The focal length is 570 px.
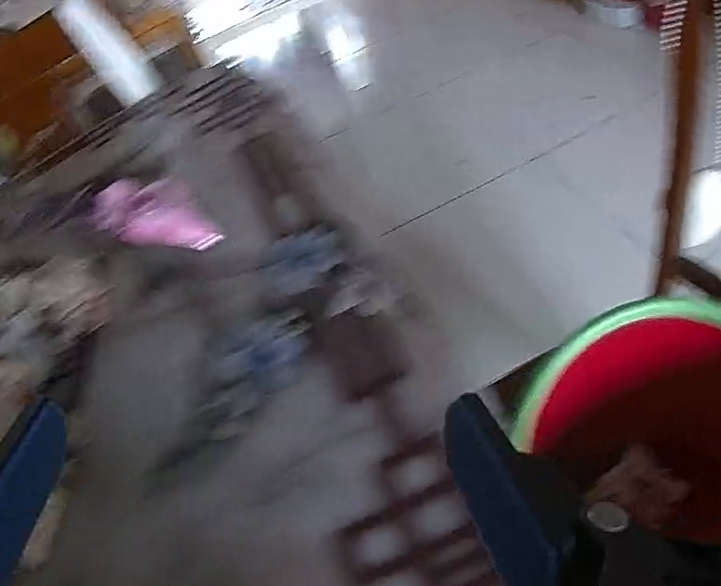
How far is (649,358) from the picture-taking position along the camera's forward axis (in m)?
0.416

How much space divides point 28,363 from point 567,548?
1.429ft

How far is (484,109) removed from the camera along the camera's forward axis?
180.2 cm

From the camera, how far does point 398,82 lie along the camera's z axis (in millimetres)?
2086

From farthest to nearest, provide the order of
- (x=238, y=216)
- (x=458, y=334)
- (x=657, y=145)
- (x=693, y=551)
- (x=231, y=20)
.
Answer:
(x=231, y=20) → (x=657, y=145) → (x=458, y=334) → (x=238, y=216) → (x=693, y=551)

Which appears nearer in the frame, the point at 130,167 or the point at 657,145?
the point at 130,167

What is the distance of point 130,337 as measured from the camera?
0.431 metres

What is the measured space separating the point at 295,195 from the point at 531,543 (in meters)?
0.439

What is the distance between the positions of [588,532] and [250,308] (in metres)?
0.359

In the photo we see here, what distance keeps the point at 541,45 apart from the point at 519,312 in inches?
49.52

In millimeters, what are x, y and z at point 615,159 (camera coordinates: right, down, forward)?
(734, -354, 1471)

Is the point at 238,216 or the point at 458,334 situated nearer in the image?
the point at 238,216

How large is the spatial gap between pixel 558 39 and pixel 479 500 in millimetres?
2262

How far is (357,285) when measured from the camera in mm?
398

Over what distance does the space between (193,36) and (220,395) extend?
75.89 inches

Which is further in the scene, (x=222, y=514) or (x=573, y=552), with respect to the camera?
(x=222, y=514)

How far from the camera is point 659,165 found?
1405mm

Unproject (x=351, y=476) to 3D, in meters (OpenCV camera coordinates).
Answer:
(-0.002, 0.100, 0.304)

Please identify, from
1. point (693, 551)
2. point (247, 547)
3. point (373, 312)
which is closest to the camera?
point (693, 551)

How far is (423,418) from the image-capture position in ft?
1.033

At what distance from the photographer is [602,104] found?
1643 millimetres

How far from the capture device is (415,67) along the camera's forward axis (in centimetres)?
213.5

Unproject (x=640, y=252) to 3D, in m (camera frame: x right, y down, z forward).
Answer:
(0.679, -0.083, 1.252)
